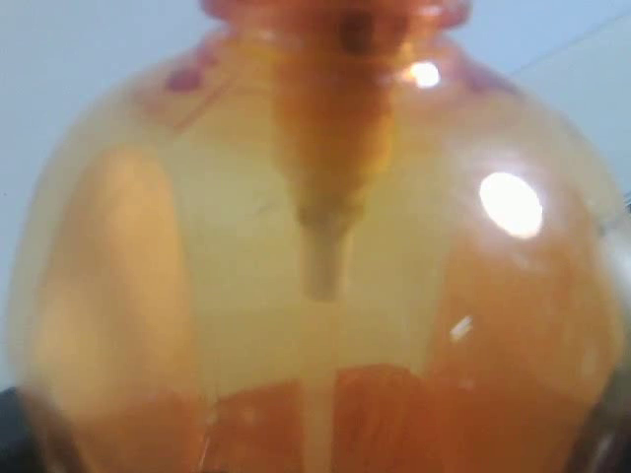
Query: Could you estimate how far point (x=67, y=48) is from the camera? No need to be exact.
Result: Point (x=67, y=48) sits about 33 centimetres away.
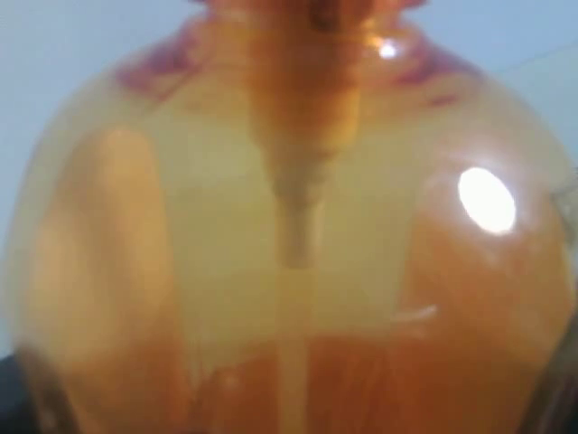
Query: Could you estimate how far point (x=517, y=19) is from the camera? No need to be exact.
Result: Point (x=517, y=19) sits about 43 centimetres away.
